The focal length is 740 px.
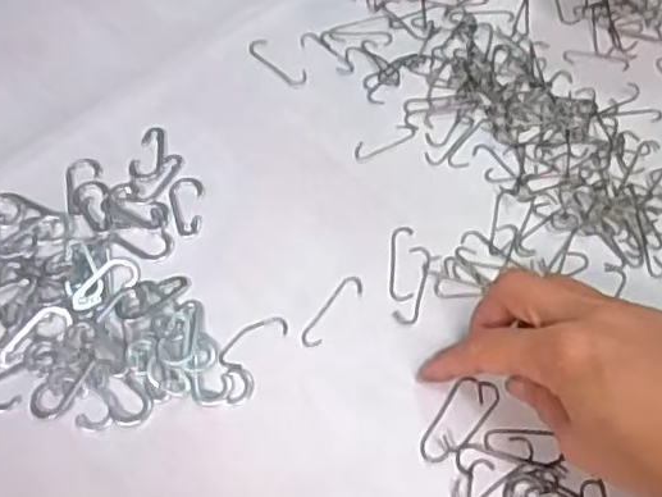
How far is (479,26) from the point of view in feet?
1.509

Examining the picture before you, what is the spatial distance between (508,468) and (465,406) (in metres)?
0.033

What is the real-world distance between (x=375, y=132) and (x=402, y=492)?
7.82 inches

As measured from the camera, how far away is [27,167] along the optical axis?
1.309ft

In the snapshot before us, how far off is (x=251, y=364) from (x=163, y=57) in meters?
0.203

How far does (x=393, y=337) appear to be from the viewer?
14.02 inches

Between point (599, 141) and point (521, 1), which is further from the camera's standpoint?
point (521, 1)

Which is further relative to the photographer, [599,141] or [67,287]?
[599,141]

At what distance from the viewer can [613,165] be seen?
410mm

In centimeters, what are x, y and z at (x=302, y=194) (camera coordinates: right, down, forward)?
(-1.5, -2.9, 39.6)

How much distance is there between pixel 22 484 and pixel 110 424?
42mm

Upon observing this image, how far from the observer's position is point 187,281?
367 millimetres

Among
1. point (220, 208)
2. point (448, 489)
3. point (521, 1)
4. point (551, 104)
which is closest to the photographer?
point (448, 489)

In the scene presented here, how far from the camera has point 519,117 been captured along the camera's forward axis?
1.394ft

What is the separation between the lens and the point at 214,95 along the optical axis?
430mm

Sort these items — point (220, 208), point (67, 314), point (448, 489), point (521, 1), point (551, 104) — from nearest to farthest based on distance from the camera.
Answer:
point (448, 489), point (67, 314), point (220, 208), point (551, 104), point (521, 1)

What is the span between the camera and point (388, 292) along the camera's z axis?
0.368 metres

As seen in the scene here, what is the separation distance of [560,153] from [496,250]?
0.077 meters

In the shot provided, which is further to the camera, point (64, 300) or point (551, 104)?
point (551, 104)

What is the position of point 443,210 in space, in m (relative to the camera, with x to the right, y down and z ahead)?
(0.060, -0.020, 0.392)

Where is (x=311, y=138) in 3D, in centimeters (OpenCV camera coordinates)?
(-1.1, -6.2, 41.6)

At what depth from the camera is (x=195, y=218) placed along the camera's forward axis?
0.386 m

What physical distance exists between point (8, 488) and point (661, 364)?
0.880ft
